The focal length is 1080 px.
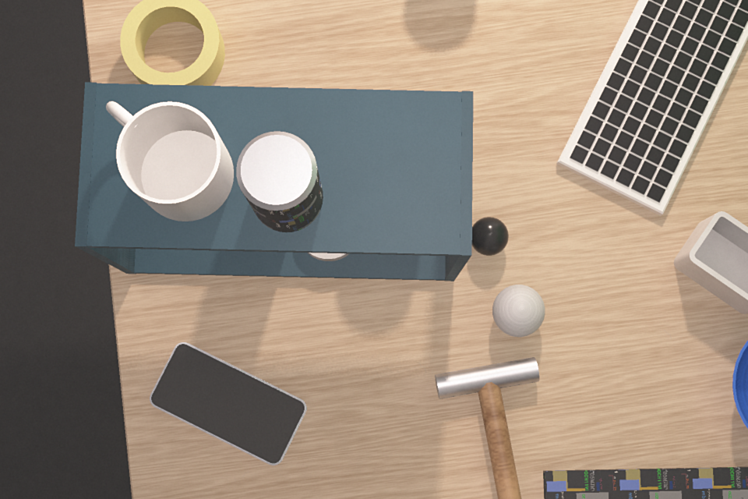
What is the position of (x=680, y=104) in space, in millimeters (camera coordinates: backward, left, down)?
(-1213, -346, -164)

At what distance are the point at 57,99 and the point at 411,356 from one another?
1.143 metres

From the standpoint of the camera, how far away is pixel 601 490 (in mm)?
1155

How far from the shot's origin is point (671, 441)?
3.851 feet

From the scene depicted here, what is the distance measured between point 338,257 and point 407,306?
0.095 meters

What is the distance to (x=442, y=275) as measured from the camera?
118.8 centimetres

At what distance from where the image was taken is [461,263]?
104.3cm

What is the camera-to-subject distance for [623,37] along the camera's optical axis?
1.224 m

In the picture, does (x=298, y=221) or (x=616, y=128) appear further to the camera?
(x=616, y=128)

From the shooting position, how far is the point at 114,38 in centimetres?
123.6

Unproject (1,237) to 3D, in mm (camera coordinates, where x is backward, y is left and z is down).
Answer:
(-2004, 693, -23)

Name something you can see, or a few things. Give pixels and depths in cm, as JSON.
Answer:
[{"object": "can", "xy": [280, 181], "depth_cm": 87.3}, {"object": "hammer", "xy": [493, 411], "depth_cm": 115.3}]

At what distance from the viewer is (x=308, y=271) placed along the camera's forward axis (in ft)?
3.898

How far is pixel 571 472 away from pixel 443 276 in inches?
9.90

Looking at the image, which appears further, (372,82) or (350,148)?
(372,82)

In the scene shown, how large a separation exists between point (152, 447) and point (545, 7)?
26.19 inches

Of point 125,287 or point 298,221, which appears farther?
point 125,287

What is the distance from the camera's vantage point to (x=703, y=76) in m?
1.218
